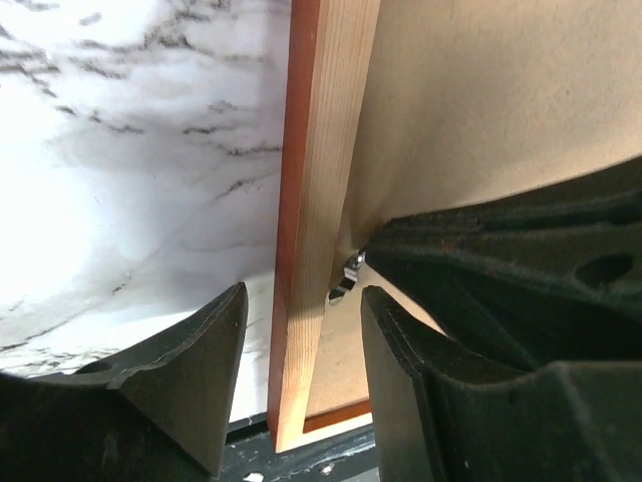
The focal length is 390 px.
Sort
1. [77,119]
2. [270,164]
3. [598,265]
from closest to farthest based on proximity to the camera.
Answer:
[598,265]
[77,119]
[270,164]

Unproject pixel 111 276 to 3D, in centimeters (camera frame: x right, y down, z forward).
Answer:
(-6.9, 1.0, 12.6)

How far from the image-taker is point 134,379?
0.064 meters

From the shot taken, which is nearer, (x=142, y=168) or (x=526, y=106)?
(x=142, y=168)

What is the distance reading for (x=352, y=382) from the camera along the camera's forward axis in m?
0.209

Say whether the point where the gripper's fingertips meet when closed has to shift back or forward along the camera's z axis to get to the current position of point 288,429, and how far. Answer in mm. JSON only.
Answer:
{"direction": "forward", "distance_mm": 47}

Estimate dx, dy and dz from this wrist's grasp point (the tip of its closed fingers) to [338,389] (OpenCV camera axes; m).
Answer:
(0.014, 0.057, 0.058)

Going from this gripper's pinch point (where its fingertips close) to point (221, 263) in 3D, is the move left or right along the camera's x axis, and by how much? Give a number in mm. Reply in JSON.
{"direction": "left", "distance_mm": 30}

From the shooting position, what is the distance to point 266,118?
112mm

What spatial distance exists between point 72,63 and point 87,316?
0.083m

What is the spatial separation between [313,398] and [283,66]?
161 mm

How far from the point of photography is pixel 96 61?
3.50 inches

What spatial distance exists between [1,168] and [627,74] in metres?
0.200

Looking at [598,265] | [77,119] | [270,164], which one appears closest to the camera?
[598,265]

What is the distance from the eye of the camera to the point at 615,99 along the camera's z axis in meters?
0.148

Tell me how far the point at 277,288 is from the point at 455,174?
0.257 feet

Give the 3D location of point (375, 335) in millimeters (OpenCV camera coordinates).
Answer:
(15, 25, 111)

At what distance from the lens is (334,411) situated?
0.721 feet

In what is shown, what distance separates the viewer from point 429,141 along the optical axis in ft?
0.418

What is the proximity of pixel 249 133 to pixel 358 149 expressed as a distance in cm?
3.3

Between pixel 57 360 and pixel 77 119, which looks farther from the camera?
pixel 57 360

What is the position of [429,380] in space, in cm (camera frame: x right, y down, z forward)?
(1.7, 2.2, 6.4)

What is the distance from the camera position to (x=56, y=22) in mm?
82

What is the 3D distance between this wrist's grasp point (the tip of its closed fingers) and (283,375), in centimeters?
3.9

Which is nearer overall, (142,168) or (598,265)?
(598,265)

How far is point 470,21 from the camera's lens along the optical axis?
107 mm

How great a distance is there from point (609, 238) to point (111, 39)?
4.40 inches
